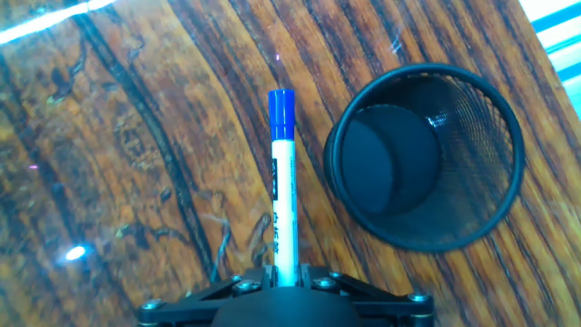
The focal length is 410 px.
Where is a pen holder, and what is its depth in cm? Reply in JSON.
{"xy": [424, 148], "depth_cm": 28.4}
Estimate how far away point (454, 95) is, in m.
0.215
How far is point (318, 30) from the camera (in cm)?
28.9
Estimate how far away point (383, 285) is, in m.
0.289
